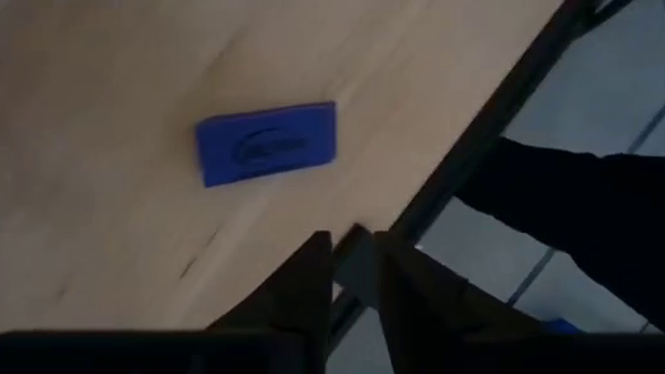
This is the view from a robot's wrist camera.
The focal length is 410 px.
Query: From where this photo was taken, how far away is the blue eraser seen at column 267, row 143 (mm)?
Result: Roughly 136 millimeters
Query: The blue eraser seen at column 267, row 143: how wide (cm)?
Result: Roughly 2.2 centimeters
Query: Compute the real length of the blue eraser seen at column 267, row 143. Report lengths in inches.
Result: Roughly 1.9 inches
